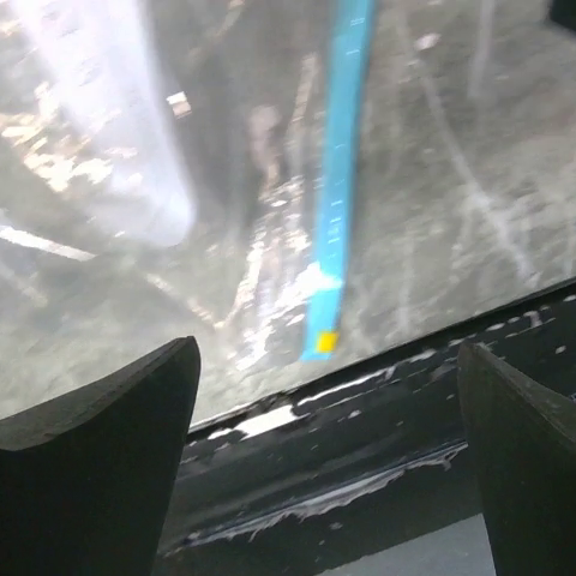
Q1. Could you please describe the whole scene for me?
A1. The view looks down past two dark gripper fingers at shiny, wrinkled clear plastic with a blue strip that has a small yellow patch near its end. A whitish, rounded shape is at the upper left, and the surface behind the plastic is grey. A glossy black band crosses the lower part of the photo.

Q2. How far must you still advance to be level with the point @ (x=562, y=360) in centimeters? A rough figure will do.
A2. 7 centimetres

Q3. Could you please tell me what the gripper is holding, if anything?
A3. Nothing that can be seen.

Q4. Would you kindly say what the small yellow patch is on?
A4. The small yellow patch is on the blue strip, near its lower end.

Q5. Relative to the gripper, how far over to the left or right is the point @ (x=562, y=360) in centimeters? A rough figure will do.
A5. right by 12 centimetres

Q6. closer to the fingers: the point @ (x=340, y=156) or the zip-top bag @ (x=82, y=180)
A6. the point @ (x=340, y=156)

